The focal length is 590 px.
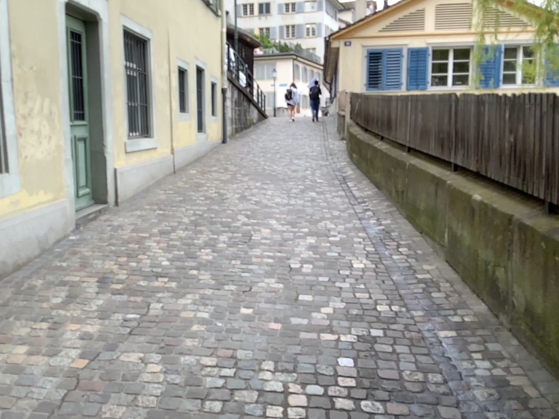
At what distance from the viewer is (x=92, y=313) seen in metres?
3.60

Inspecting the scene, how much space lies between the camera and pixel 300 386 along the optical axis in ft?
9.42

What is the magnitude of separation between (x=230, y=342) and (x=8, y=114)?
238cm

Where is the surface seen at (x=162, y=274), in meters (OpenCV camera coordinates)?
(-0.88, 0.49, 4.41)

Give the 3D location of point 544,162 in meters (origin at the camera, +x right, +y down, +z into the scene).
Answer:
(1.40, -0.25, 3.22)

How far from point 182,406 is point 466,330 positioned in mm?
1811

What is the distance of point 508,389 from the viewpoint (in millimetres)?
2915

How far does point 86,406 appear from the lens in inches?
102

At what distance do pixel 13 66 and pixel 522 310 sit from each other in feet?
12.3

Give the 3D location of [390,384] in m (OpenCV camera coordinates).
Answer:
(0.54, 0.86, 2.96)

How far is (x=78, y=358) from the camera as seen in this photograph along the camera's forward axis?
3012 millimetres

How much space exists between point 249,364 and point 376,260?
85.3 inches

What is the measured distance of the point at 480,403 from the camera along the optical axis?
9.17 feet

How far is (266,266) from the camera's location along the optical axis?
15.5ft

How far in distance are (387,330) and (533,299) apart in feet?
2.71

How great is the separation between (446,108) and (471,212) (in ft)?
3.54

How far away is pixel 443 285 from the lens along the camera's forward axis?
4.36 metres

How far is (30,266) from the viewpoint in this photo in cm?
445
